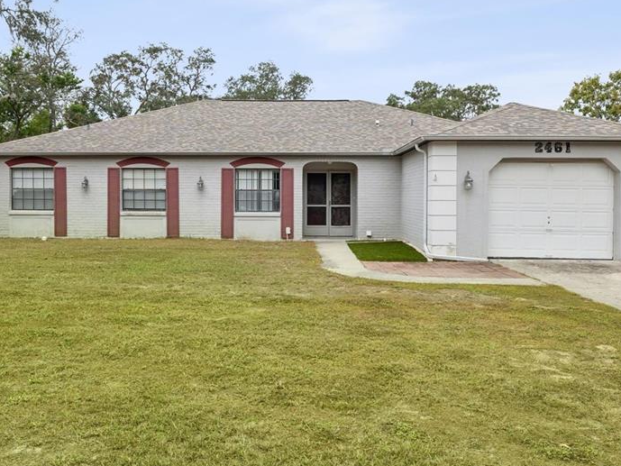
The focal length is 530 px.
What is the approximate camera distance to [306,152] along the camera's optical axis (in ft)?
52.5

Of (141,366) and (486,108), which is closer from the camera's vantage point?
(141,366)

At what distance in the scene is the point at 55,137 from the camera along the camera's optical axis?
16.8 meters

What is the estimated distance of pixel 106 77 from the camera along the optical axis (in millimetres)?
39537

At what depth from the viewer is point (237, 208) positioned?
648 inches

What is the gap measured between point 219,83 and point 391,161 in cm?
3094

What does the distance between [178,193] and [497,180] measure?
9172 millimetres

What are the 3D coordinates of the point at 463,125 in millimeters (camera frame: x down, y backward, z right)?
(-2517, -12483, 3561)

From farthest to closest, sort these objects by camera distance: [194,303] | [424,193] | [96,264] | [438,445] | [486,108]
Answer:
[486,108] > [424,193] > [96,264] > [194,303] > [438,445]

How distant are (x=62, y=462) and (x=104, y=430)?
1.32 ft

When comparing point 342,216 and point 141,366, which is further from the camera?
point 342,216

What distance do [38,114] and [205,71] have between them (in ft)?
48.6

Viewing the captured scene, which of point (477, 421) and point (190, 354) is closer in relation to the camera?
point (477, 421)

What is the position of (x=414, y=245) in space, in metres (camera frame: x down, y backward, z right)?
(0.31, -14.48, 2.75)

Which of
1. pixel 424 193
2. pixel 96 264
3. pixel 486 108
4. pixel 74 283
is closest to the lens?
pixel 74 283

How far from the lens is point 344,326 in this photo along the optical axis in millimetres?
6062

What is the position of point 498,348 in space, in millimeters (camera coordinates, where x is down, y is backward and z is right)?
(1093, -5324, 1799)

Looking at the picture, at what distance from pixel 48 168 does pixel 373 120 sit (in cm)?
1087

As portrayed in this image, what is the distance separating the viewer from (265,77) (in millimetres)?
49012

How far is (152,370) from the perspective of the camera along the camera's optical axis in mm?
4459

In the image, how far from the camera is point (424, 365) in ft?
15.6

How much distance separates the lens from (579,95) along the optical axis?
3325 cm

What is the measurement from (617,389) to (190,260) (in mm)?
8572
